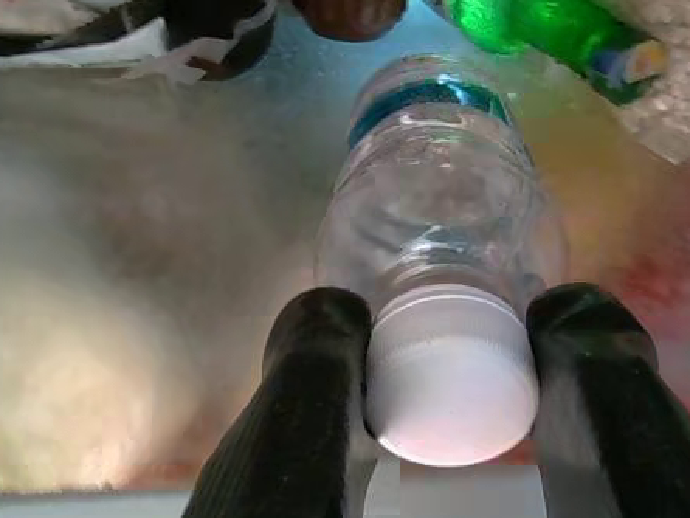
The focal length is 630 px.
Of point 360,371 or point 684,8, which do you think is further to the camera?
point 684,8

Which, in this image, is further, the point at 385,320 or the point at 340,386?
the point at 385,320

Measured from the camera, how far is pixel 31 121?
0.261 metres

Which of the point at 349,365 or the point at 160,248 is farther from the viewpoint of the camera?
the point at 160,248

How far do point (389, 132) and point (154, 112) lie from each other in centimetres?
15.0

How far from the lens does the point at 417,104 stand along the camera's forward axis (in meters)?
0.171

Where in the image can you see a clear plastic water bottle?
(439, 224)

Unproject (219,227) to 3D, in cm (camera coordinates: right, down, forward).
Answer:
(-4.7, -1.2, 24.6)

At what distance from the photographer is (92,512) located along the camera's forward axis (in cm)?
12.1

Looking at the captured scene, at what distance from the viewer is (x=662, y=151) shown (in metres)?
0.257

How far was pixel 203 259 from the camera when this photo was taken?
23.7 cm

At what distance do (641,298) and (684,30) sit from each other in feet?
0.349

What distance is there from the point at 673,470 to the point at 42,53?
0.264m

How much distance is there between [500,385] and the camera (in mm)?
85

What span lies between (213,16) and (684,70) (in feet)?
0.606

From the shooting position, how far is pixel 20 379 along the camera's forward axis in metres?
0.208

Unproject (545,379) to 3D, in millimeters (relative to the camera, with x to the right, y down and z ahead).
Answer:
(29, 17, 87)

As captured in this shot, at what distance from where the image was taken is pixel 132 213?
245 millimetres
